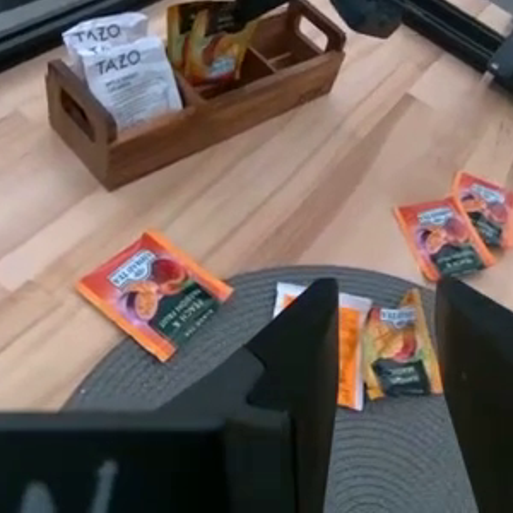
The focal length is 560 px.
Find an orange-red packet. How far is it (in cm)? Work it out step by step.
Location: (151, 289)
Opposite edges: (115, 255), (197, 327)
Apparent span = √((197 - 115)² + (327 - 255)²) = 109 px
Actual span ≈ 7.4 cm
Distance = focal length × actual span / apparent span = 560 × 7.4 / 109 = 38.0 cm
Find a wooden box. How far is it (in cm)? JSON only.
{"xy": [223, 110], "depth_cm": 43.0}
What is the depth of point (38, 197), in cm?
37.5
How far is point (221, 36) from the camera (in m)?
0.451
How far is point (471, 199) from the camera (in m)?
0.512
